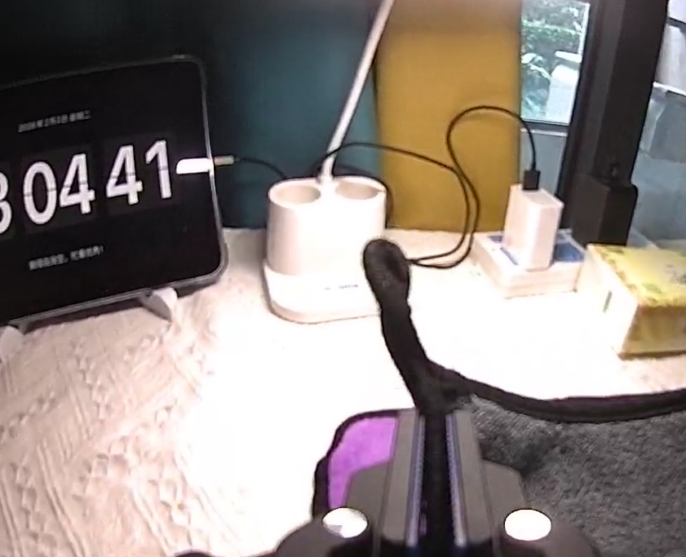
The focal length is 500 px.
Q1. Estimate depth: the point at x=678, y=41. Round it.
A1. 178 cm

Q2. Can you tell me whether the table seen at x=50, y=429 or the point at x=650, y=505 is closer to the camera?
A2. the point at x=650, y=505

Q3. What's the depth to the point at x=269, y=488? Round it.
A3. 23 cm

